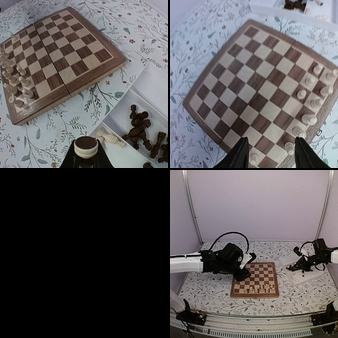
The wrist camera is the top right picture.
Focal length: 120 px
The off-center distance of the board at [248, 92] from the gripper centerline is 47 mm left.
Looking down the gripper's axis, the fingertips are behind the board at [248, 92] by 139 mm.
